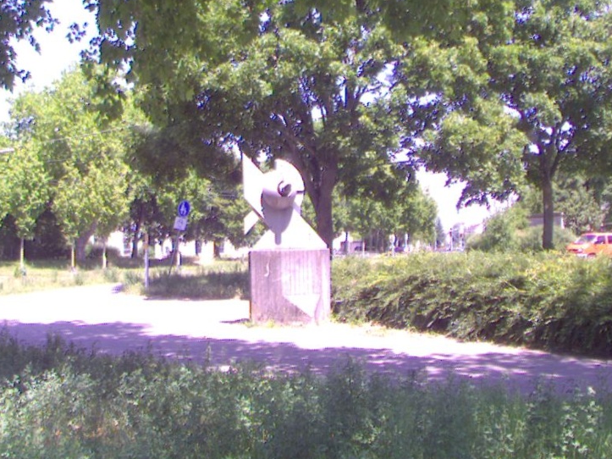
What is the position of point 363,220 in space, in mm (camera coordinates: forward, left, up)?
(69339, -4590, 655)

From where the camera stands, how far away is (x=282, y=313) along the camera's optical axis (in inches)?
622

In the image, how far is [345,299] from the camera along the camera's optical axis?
16652 millimetres

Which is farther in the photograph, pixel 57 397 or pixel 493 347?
pixel 493 347

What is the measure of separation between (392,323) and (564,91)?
1583 centimetres

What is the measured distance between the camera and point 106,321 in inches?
707

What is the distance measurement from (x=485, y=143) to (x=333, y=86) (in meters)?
4.24

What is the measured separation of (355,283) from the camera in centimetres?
1646

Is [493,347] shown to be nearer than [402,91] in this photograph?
Yes

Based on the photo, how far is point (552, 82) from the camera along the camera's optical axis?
96.8 ft

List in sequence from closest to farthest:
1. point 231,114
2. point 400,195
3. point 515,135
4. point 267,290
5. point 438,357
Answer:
point 438,357
point 267,290
point 231,114
point 515,135
point 400,195

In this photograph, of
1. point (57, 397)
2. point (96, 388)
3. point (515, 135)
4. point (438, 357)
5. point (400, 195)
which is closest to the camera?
point (57, 397)

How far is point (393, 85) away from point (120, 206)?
900 inches

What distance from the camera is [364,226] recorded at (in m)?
69.5

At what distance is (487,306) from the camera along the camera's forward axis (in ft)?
43.2

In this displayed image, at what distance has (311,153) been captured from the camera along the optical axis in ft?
103

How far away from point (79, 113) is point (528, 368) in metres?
56.7

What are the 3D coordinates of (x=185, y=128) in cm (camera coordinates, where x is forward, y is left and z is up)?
(2290, 336, 269)

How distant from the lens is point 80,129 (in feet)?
205

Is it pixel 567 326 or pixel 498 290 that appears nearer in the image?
pixel 567 326

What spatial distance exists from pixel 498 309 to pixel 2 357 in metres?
7.40

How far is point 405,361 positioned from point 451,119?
11.9 m

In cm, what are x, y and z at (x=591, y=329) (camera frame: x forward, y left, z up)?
(1147, -375, -130)
